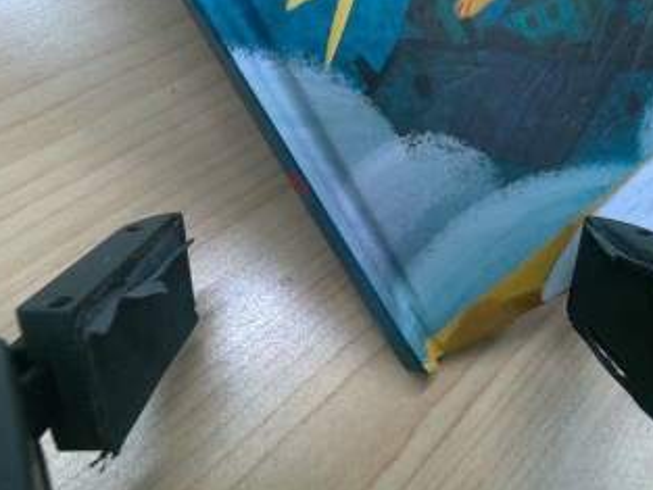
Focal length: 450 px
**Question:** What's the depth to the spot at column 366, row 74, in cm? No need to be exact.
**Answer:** around 10 centimeters

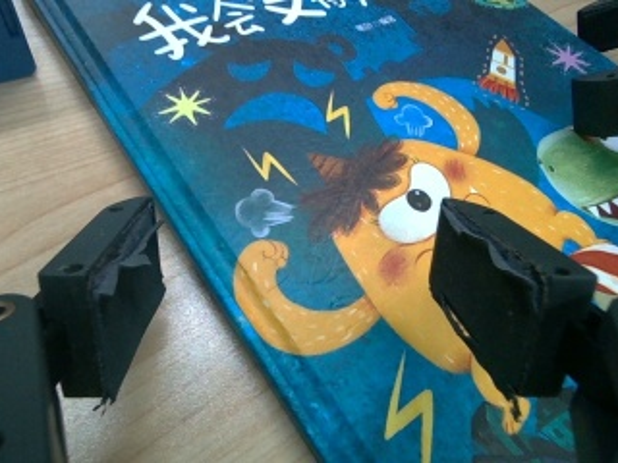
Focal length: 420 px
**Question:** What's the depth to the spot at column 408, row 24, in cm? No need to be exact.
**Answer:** around 19 centimeters

